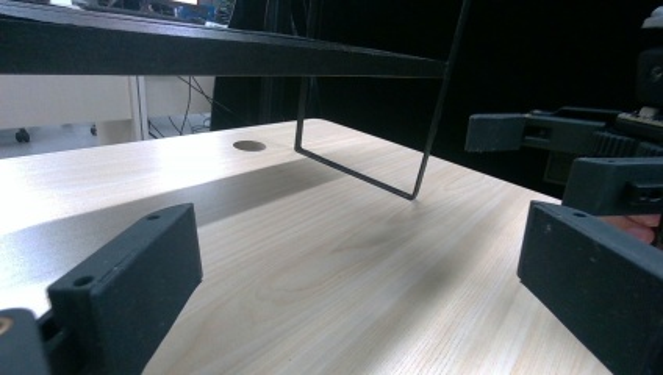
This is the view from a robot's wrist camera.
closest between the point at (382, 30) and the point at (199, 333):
point at (199, 333)
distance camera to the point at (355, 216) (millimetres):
372
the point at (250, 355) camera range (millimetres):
198
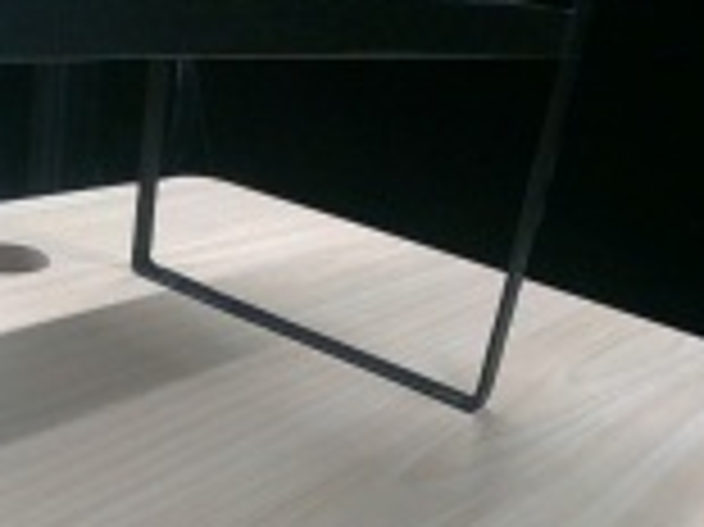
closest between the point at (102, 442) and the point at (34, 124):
point at (102, 442)
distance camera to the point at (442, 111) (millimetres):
1222
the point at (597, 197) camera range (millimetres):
1182
